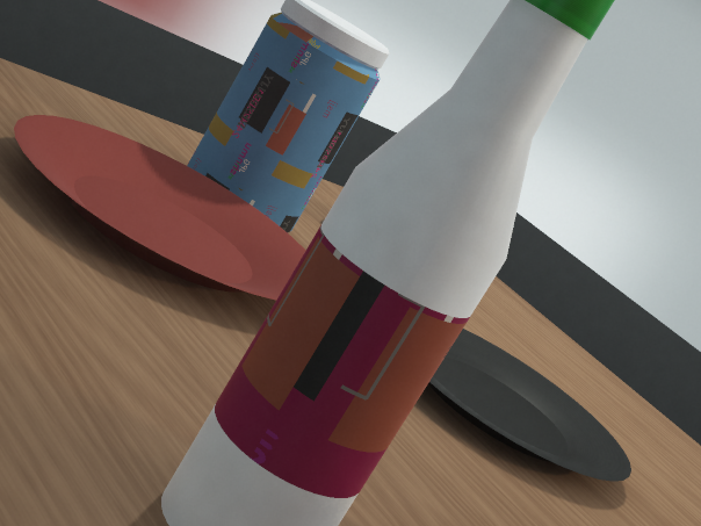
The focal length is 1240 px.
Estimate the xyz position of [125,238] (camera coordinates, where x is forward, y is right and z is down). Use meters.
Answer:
(0.647, -0.117, -0.013)

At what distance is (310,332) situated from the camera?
40.6 cm

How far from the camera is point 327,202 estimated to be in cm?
105.0

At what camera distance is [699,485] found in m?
0.870

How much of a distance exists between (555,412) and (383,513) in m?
0.295

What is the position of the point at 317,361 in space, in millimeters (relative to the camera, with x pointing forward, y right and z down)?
(405, -11, 32)

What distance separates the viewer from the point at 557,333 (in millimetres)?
1076

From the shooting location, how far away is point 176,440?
1.620 feet

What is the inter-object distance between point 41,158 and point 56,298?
14.9 cm

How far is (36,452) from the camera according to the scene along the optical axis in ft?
1.405

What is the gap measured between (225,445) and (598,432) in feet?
1.415

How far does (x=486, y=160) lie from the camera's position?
1.297 ft

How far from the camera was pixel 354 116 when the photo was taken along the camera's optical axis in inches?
32.94

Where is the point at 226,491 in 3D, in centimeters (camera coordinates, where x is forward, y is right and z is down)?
(41.9, -4.2, 7.7)

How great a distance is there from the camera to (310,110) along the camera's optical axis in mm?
811

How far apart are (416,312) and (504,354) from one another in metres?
0.456

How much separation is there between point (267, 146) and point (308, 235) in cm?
11.3

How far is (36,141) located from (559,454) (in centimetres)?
35.6
